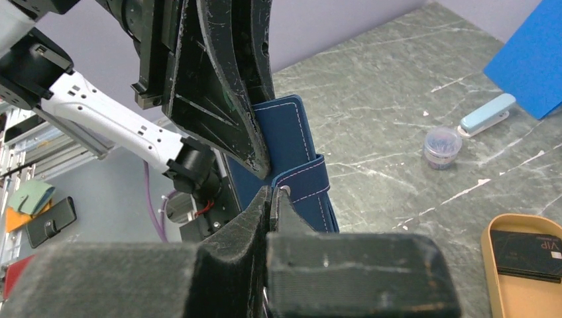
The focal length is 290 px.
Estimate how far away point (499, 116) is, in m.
0.551
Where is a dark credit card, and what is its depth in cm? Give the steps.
Pixel: (527, 252)
Edge pixels: (523, 276), (528, 233)
Size in pixels = √((528 − 523)² + (276 − 233)²) = 43 px
Real size ≈ 6.3 cm
Distance from the camera = focal length × real size / size in pixels = 290 × 6.3 / 43 = 42.5 cm
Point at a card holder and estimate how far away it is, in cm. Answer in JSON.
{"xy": [299, 172], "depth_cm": 16.3}
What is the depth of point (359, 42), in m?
0.783
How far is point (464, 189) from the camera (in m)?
0.505
